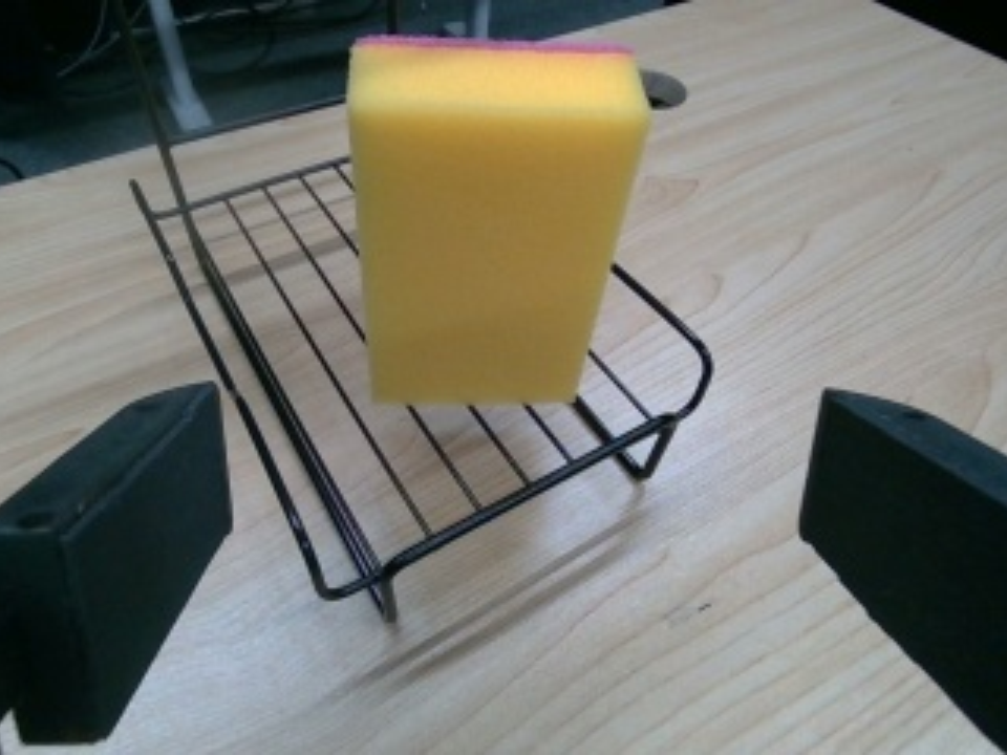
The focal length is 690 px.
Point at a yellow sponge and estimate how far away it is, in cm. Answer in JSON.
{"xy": [495, 124], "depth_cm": 15.0}
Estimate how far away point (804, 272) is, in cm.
33.3
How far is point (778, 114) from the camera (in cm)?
42.2
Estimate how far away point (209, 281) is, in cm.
31.2
